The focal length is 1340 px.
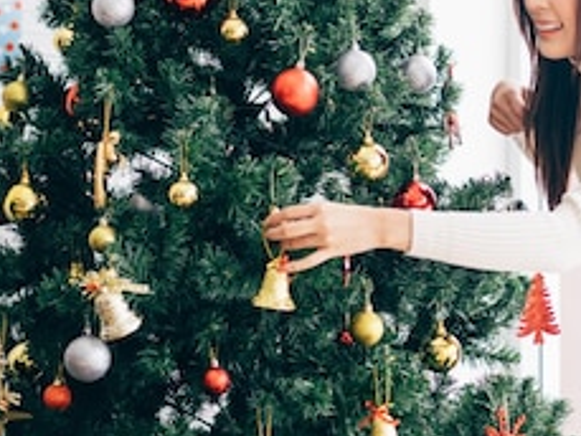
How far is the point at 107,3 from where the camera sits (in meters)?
1.82

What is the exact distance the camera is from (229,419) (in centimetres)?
191

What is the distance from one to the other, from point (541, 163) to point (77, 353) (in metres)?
0.87

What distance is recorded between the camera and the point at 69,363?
5.96ft

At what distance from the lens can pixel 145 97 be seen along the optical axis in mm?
1908

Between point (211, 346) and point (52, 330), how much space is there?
0.81ft

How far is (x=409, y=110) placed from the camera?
205cm

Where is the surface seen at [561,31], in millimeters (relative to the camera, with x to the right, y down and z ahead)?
(437, -300, 2115)

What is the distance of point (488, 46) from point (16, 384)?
1.70 m

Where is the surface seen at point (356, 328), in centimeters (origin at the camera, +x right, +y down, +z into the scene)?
(9, 15, 186)

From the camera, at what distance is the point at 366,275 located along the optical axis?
1.92m

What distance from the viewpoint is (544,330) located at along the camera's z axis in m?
2.17

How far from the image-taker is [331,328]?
1.90 metres

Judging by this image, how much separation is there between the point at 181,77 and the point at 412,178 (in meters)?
0.37

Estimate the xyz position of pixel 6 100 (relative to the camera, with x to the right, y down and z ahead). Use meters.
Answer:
(-0.42, -0.18, 2.00)

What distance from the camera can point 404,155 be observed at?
196 cm

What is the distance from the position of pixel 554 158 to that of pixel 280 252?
0.63m

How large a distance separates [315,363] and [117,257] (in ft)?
1.07
